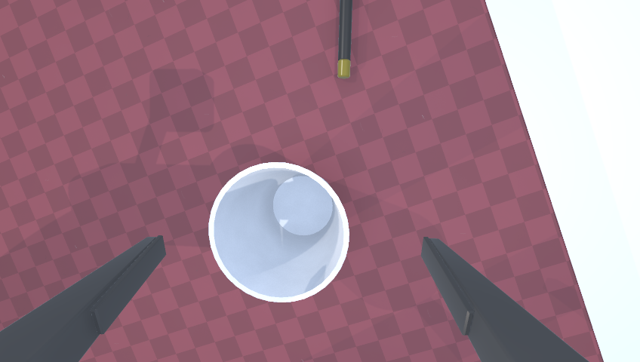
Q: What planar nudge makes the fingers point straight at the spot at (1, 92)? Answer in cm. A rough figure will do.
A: left 27, then up 4
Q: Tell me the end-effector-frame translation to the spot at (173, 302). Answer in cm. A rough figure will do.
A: left 12, then down 14, then forward 12
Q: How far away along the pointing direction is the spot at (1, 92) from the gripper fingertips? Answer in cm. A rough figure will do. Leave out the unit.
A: 19
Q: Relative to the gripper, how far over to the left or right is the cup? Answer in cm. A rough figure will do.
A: left 2
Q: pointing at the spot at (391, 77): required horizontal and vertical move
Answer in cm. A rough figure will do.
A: right 7, then up 6
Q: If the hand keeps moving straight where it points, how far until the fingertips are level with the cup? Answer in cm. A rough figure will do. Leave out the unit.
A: 12
